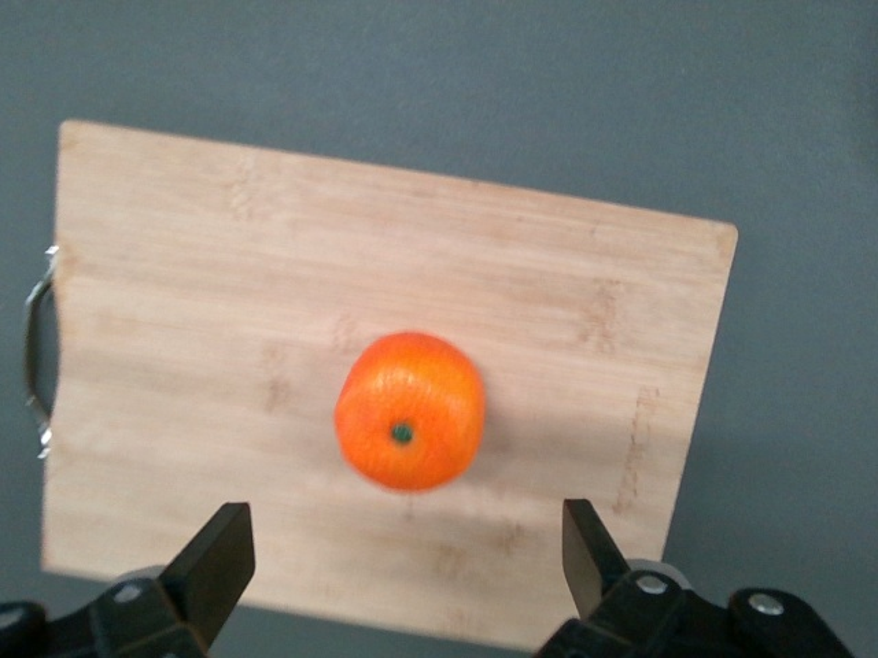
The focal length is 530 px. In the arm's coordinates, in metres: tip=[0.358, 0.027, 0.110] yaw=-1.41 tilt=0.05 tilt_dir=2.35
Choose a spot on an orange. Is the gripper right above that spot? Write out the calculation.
Orange: at (409, 407)
Going straight down, the gripper lands at: (423, 471)
Offset right in the picture: about -0.005 m
Offset up in the picture: about 0.027 m
Picture right, in the arm's axes = (cos(yaw), sin(yaw)) = (cos(-1.41), sin(-1.41)) = (0.160, -0.987)
Picture up, in the arm's axes = (-sin(yaw), cos(yaw)) = (0.987, 0.160)
Move = offset right * picture right + offset up * picture up = -0.005 * (0.160, -0.987) + 0.027 * (0.987, 0.160) = (0.026, 0.009) m
Goal = tip + move = (0.358, 0.027) + (0.026, 0.009) = (0.384, 0.036) m
Distance to move = sqrt(0.026^2 + 0.009^2) = 0.028 m
Lined up (within 0.02 m)? 0.028 >= 0.02, so no
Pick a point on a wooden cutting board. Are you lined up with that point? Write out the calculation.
Wooden cutting board: at (229, 274)
Going straight down, the gripper lands at: (423, 471)
Offset right in the picture: about -0.098 m
Offset up in the picture: about 0.082 m
Picture right, in the arm's axes = (cos(yaw), sin(yaw)) = (cos(-1.41), sin(-1.41)) = (0.160, -0.987)
Picture up, in the arm's axes = (-sin(yaw), cos(yaw)) = (0.987, 0.160)
Move = offset right * picture right + offset up * picture up = -0.098 * (0.160, -0.987) + 0.082 * (0.987, 0.160) = (0.065, 0.110) m
Goal = tip + move = (0.358, 0.027) + (0.065, 0.110) = (0.423, 0.137) m
Distance to move = sqrt(0.065^2 + 0.110^2) = 0.128 m
Lined up (within 0.02 m)? 0.128 >= 0.02, so no
